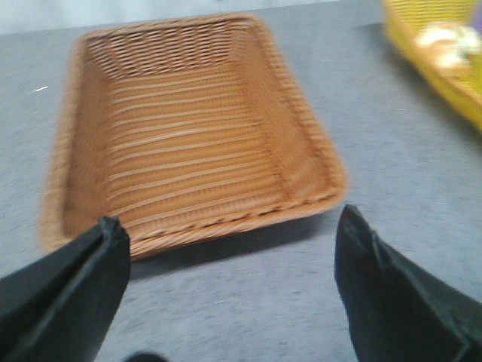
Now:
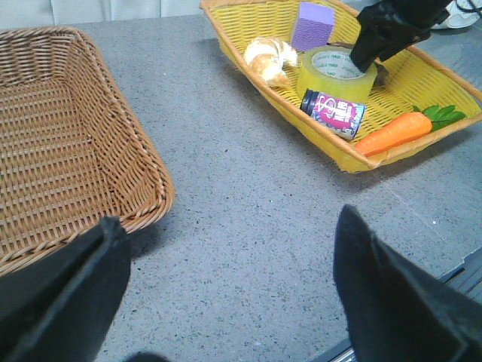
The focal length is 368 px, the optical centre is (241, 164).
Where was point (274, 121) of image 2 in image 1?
[446, 115]
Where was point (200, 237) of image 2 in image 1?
hidden
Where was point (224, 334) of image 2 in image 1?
hidden
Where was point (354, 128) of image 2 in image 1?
out of view
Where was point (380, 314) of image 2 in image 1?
on the gripper
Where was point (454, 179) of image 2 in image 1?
out of view
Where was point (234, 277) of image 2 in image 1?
hidden
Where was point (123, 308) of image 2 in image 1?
[288, 285]
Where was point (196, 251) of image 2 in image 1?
hidden
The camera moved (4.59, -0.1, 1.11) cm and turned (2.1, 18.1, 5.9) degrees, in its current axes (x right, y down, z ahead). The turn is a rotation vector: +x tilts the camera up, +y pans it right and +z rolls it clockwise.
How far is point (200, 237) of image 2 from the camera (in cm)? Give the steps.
In image 1: hidden, so can't triangulate
Estimated depth ≈ 36.0 cm
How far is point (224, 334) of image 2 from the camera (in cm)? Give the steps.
In image 1: hidden, so can't triangulate
Estimated depth ≈ 29.6 cm
